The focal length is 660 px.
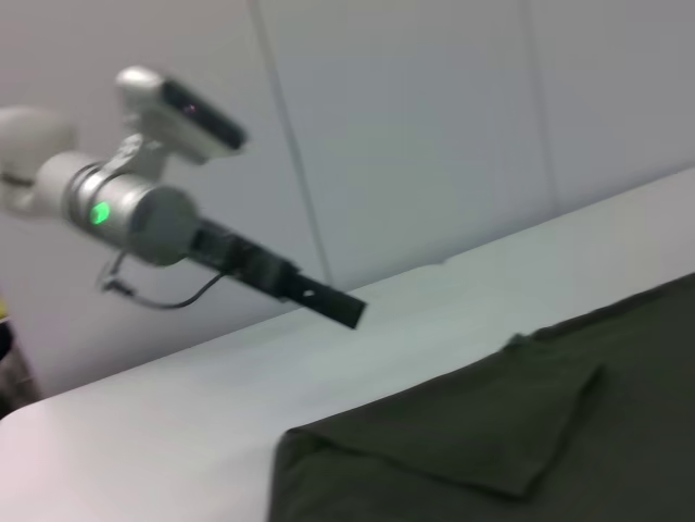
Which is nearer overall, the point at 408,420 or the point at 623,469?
the point at 623,469

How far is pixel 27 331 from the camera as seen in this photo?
33.21 inches

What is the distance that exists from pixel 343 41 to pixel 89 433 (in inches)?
22.15

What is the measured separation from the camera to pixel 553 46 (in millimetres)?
971

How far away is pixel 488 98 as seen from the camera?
3.149 feet

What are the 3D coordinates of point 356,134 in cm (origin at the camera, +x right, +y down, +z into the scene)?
(0.3, -17.7, 90.4)

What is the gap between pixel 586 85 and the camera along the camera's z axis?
1007 millimetres

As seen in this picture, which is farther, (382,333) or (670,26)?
(670,26)

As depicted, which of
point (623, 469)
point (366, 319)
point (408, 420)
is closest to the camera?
point (623, 469)

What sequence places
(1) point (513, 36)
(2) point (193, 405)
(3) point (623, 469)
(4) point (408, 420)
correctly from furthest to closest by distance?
1. (1) point (513, 36)
2. (2) point (193, 405)
3. (4) point (408, 420)
4. (3) point (623, 469)

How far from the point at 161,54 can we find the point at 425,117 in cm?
36.2

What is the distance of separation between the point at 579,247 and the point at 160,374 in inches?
22.08

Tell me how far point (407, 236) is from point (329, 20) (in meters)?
0.319

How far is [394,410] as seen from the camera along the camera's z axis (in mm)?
567

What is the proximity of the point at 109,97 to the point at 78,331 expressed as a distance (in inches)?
11.85

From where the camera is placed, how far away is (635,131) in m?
1.060

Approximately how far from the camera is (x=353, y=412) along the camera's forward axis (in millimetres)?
581

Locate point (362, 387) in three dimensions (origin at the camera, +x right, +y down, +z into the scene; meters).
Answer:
(0.008, 0.122, 0.643)

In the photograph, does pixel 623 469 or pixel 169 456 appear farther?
pixel 169 456

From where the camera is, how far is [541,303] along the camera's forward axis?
2.388ft

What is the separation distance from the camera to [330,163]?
0.902m

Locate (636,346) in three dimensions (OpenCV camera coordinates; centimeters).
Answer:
(24.9, 7.3, 58.5)

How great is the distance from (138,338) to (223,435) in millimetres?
317
